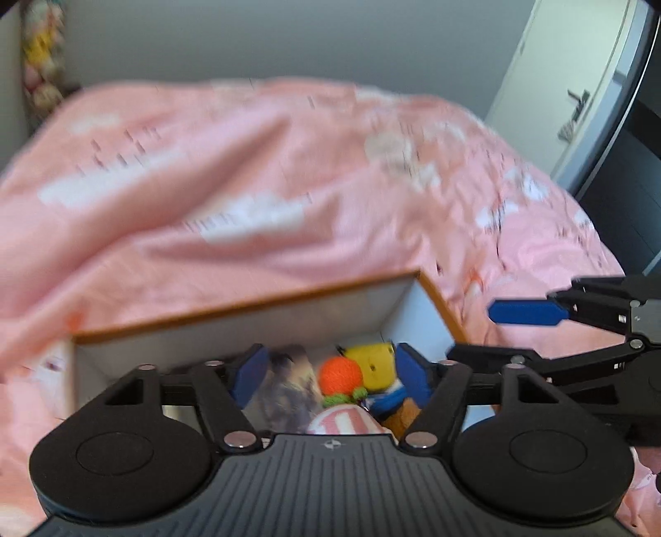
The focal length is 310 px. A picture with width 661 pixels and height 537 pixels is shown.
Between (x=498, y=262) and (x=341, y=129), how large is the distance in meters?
0.331

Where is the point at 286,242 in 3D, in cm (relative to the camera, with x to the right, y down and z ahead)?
(-4.8, -4.2, 33.7)

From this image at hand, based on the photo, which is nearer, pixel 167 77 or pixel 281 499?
pixel 281 499

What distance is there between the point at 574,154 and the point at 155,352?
2178 millimetres

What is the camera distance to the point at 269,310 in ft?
0.692

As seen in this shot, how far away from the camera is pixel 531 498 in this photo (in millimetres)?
39

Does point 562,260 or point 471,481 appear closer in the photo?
point 471,481

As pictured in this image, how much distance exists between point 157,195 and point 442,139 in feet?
2.530

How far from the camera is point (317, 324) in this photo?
0.837ft

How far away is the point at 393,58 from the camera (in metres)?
1.320

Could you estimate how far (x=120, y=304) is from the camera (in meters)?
0.250

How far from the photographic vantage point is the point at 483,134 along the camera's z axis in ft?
3.178

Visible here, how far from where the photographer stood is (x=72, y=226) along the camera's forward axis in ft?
0.774

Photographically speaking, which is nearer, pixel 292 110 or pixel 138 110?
pixel 292 110

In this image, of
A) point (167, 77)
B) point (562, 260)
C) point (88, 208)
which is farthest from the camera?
point (167, 77)

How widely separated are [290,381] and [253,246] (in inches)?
5.83

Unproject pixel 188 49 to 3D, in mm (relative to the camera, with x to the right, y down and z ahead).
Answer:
(-637, -1036, 989)

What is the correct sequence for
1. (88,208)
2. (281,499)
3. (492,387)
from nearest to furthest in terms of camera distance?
(281,499), (492,387), (88,208)

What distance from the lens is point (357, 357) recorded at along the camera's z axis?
28.5cm

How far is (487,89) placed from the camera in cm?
160.7

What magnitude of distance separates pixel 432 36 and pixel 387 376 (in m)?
1.800

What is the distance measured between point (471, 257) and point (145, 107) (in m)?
0.684

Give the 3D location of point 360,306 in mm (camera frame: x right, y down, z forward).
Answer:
(24, 21, 260)
